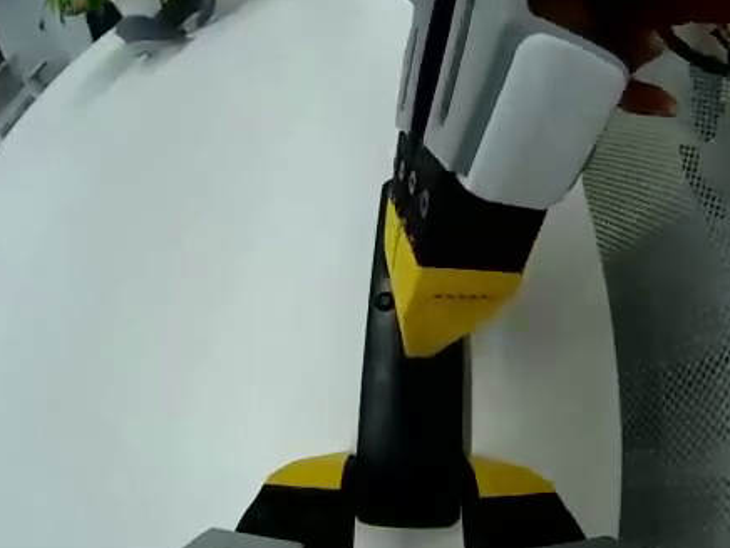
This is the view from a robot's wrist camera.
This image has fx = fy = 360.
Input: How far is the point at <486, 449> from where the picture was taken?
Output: The distance from the camera to the point at <486, 449> is 12.0 cm.
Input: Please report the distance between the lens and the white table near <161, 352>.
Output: The distance between the lens and the white table near <161, 352> is 15.8 cm.
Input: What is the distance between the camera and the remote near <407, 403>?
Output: Looking through the camera, the remote near <407, 403> is about 12.3 cm away.
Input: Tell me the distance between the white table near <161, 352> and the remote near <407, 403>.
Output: The distance separating the white table near <161, 352> and the remote near <407, 403> is roughly 12.6 cm.
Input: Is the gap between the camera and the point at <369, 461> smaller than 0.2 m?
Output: Yes.
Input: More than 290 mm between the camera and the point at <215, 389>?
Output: No.
